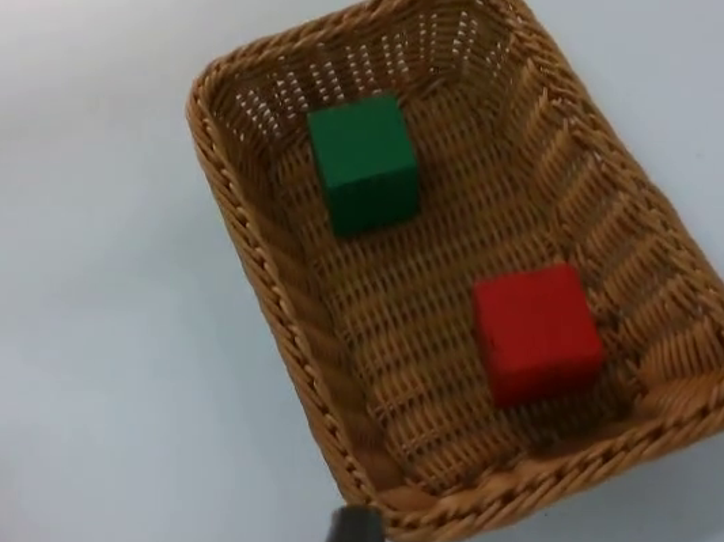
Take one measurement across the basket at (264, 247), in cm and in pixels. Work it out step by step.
Physical size: about 19.5 cm
Opposite edges: (272, 331), (642, 168)
Size in the image = sqrt((642 - 272)^2 + (331 - 168)^2) = 404 px
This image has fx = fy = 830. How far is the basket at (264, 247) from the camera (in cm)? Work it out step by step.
Depth = focal length * physical size / size in the image = 830 * 19.5 / 404 = 40.1 cm
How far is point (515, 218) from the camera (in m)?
0.463
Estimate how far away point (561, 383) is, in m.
0.392
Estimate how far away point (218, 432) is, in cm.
44.0
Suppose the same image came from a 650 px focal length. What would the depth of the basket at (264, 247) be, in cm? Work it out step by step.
Depth = focal length * physical size / size in the image = 650 * 19.5 / 404 = 31.4 cm
